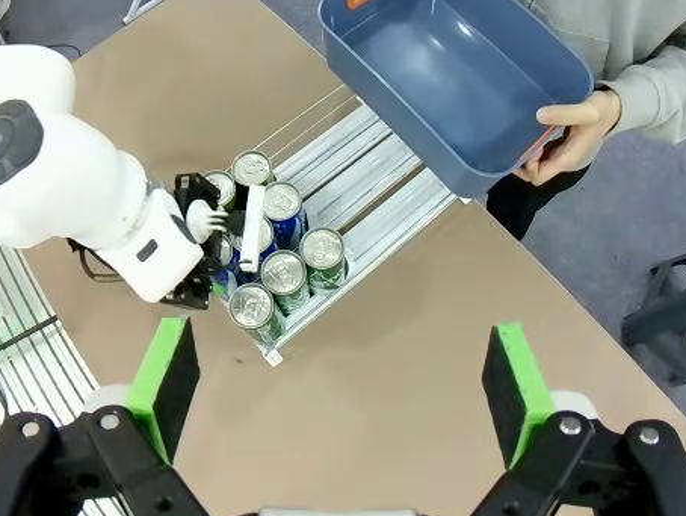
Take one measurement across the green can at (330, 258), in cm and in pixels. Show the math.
Actual span ~ 4.3 cm
Edge pixels: (307, 266), (343, 255)
Apparent span = sqrt((343 - 307)**2 + (266 - 255)**2) = 38 px
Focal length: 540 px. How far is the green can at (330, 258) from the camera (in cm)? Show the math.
Depth = focal length * actual span / apparent span = 540 * 4.3 / 38 = 61.1 cm
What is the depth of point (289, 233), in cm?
67.4
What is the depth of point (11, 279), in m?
0.896
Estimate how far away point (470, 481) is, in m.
0.624
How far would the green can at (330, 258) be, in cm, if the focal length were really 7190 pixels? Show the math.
Depth = focal length * actual span / apparent span = 7190 * 4.3 / 38 = 813.6 cm
